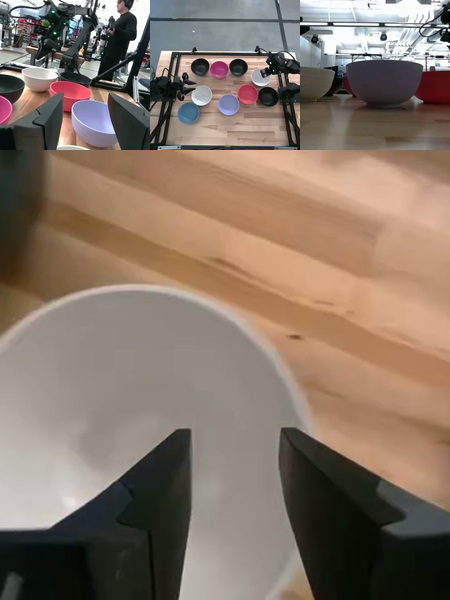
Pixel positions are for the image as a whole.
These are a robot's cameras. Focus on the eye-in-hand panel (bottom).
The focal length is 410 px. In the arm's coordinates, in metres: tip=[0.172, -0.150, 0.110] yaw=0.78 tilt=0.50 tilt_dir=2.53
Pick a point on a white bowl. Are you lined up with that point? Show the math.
White bowl: at (122, 419)
Spot straight below the gripper: (241, 437)
Offset right in the image ≈ -0.067 m
Offset up in the image ≈ 0.010 m
Image right, in the arm's axes = (cos(yaw), sin(yaw)) = (cos(0.78), sin(0.78)) = (0.711, 0.703)
Image up, in the arm's axes = (-sin(yaw), cos(yaw)) = (-0.703, 0.711)
Move = offset right × image right + offset up × image up = -0.067 × (0.711, 0.703) + 0.010 × (-0.703, 0.711) = (-0.055, -0.040) m
New position = tip + move = (0.172, -0.150) + (-0.055, -0.040) = (0.117, -0.190) m
Length of the move = √((-0.055)² + (-0.040)²) = 0.068 m
Lined up (within 0.02 m)? 0.068 ≥ 0.02, so no
